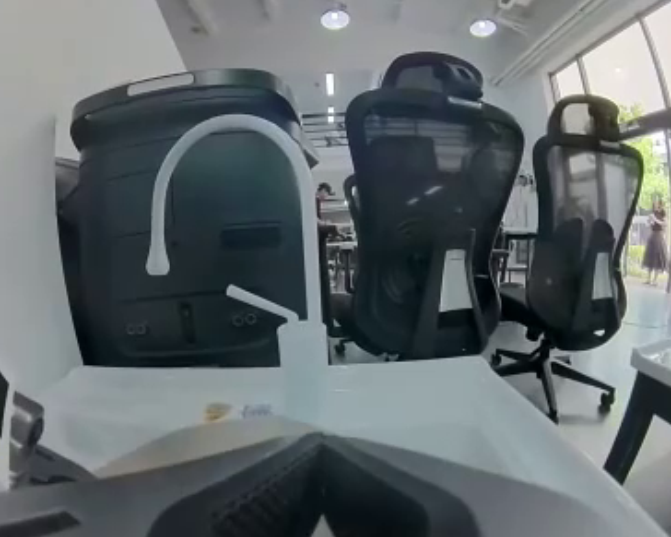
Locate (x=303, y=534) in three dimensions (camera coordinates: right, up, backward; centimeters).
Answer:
(-1.2, -10.0, -7.8)

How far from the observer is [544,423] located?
22.0 centimetres

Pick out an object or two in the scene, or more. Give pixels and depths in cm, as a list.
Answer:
- pan (166, 451): 23.2 cm

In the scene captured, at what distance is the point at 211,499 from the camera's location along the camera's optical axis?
53mm

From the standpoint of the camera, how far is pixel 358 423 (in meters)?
0.287

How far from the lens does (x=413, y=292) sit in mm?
719

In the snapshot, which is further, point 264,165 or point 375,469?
point 264,165

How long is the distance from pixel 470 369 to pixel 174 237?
55.6 cm

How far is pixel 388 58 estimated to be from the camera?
463.7cm

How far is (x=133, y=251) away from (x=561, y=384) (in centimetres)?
167.2

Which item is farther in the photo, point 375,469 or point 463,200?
point 463,200

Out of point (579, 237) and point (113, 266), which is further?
point (579, 237)

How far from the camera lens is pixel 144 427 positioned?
0.910 feet

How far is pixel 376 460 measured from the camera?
0.077m

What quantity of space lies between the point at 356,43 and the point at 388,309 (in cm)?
547.7

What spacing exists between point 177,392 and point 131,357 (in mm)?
248

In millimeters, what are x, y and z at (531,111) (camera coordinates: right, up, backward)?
(3831, 3186, -4561)

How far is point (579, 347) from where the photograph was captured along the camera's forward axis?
0.783 meters
